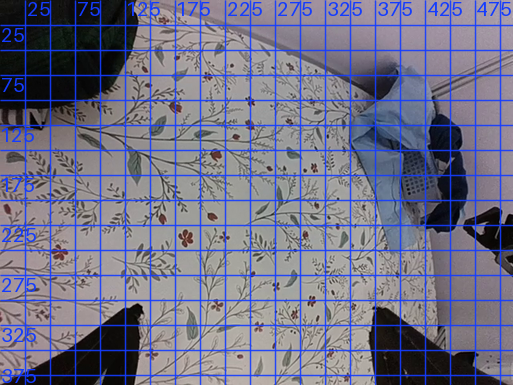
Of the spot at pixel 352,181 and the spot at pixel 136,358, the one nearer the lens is the spot at pixel 136,358.
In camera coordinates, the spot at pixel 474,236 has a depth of thirty-two centimetres.
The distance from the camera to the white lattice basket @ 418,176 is fifty-five centimetres.
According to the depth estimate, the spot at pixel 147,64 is twenty-nine centimetres from the camera.
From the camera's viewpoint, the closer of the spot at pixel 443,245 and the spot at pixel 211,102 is the spot at pixel 211,102.
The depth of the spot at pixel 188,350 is twenty-four centimetres.
